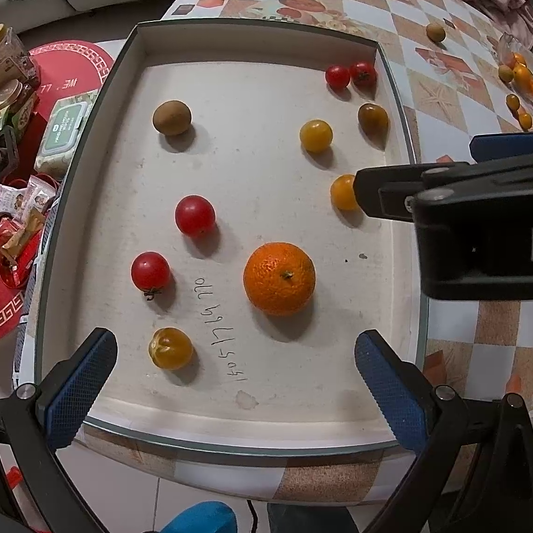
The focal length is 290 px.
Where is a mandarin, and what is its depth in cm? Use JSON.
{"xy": [279, 278], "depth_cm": 13.2}
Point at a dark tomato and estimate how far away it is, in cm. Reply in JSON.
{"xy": [372, 120], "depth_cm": 17.3}
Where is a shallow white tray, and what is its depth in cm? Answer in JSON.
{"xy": [255, 42], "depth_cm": 19.9}
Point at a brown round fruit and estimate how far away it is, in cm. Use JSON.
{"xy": [171, 117], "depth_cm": 16.8}
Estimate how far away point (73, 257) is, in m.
0.16
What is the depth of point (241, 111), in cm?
19.1
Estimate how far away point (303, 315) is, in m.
0.16
